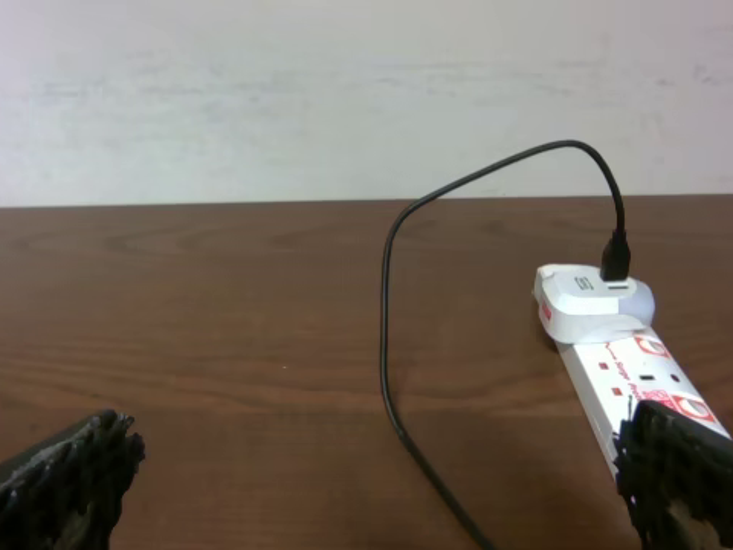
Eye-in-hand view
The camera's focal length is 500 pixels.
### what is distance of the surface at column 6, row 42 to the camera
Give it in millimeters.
533

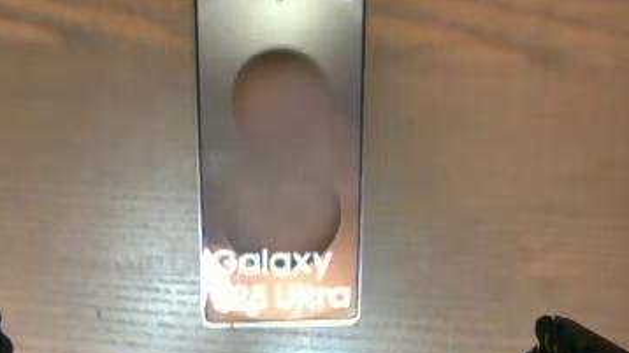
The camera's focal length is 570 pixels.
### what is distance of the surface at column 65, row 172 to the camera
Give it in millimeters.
264

